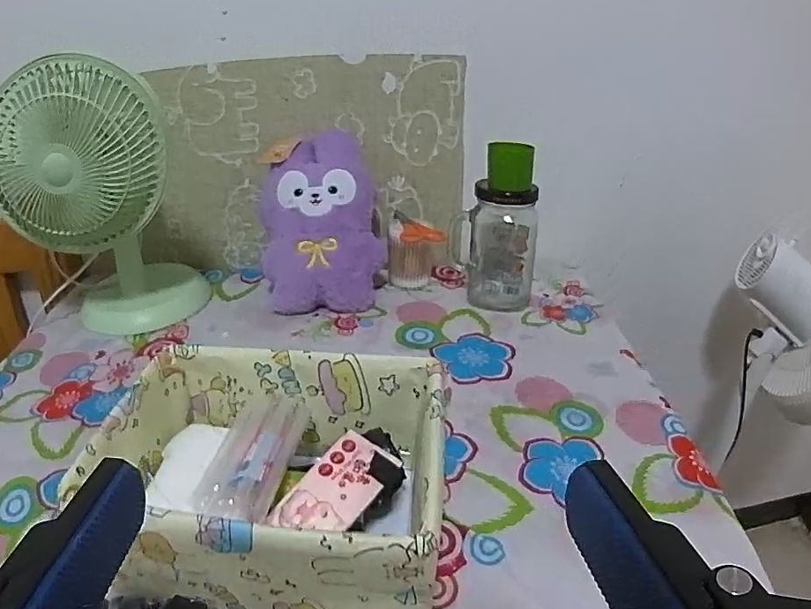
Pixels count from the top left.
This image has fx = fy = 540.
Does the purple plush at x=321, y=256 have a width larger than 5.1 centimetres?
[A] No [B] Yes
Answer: B
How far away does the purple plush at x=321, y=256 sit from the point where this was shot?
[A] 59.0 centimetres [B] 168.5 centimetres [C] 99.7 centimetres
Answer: A
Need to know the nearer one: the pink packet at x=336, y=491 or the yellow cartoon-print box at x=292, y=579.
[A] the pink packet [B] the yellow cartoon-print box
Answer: B
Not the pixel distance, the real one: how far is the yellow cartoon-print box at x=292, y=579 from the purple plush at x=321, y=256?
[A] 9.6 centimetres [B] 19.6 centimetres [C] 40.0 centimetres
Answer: C
